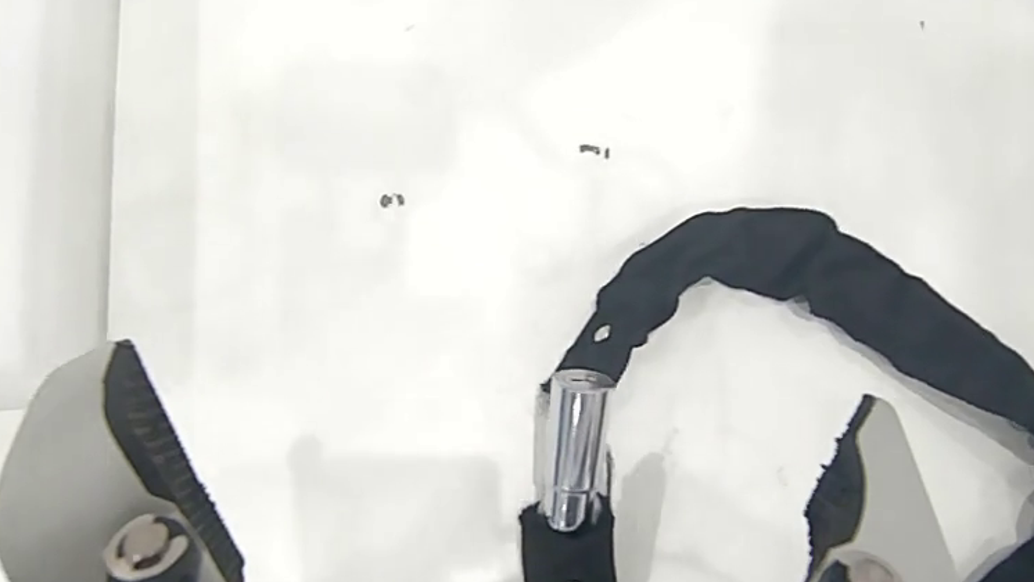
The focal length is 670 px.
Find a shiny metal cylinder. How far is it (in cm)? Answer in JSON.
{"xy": [571, 423], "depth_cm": 20.2}
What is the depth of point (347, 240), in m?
0.249
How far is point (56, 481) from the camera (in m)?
0.086
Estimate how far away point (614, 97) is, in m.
0.264
